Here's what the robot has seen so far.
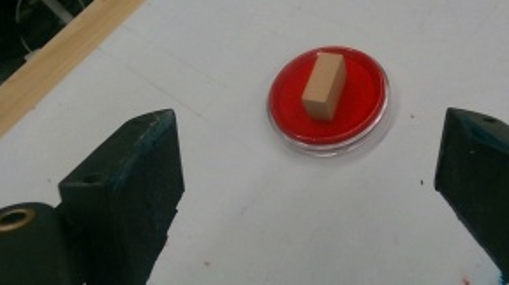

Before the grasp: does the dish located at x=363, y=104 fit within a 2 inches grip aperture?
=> No.
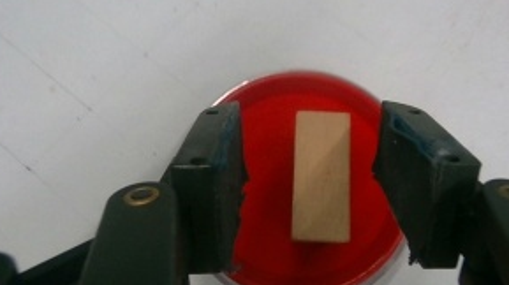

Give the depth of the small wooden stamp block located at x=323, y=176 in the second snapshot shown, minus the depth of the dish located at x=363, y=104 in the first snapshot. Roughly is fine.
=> -5 inches.
